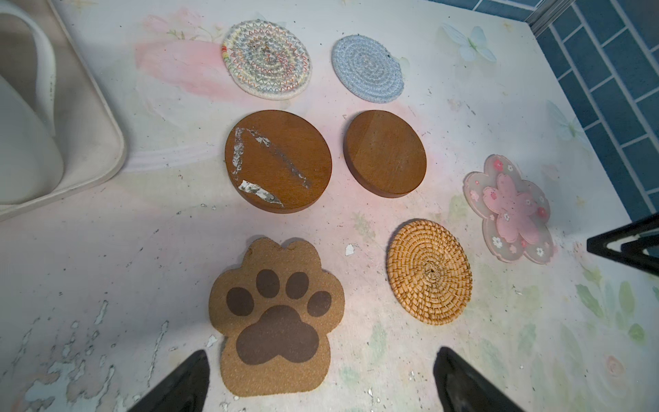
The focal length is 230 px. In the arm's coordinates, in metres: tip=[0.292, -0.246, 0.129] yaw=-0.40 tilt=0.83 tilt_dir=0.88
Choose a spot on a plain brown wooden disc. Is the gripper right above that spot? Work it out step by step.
Plain brown wooden disc: pixel (385, 153)
Spot straight below the gripper: (280, 331)
Error right in the image ≈ 0.117 m
Error up in the image ≈ 0.180 m
Image right, in the arm's axes = (cos(yaw), sin(yaw)) = (cos(-0.40), sin(-0.40)) = (0.921, -0.389)
Image up, in the arm's axes = (-sin(yaw), cos(yaw)) = (0.389, 0.921)
Move = error right × image right + error up × image up = 0.117 × (0.921, -0.389) + 0.180 × (0.389, 0.921) = (0.178, 0.120) m
Goal = tip + move = (0.292, -0.246) + (0.178, 0.120) = (0.470, -0.126) m
Distance to move = √(0.178² + 0.120²) = 0.215 m
Lined up (within 0.02 m)? 0.215 ≥ 0.02, so no
